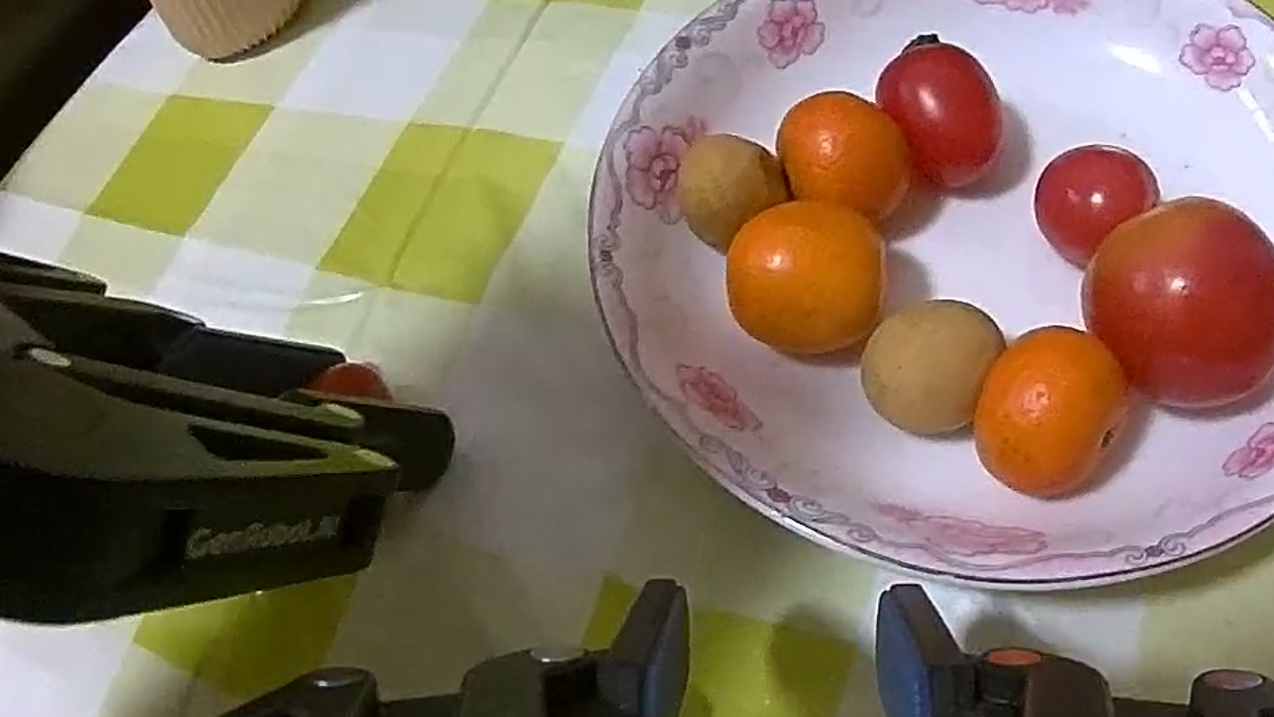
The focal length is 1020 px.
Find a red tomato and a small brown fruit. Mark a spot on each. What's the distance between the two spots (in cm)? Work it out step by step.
Red tomato: pixel (1187, 292), depth ≈ 18.2 cm
Small brown fruit: pixel (923, 365), depth ≈ 19.7 cm
Gap in the image plane ≈ 5.2 cm
Depth gap = 19.7 - 18.2 = 1.5 cm
Distance = √(gap in the image plane² + depth gap²) = √(5.2² + 1.5²) = 5.4 cm
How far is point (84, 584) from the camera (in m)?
0.099
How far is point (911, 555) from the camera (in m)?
0.175
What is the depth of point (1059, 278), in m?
0.230
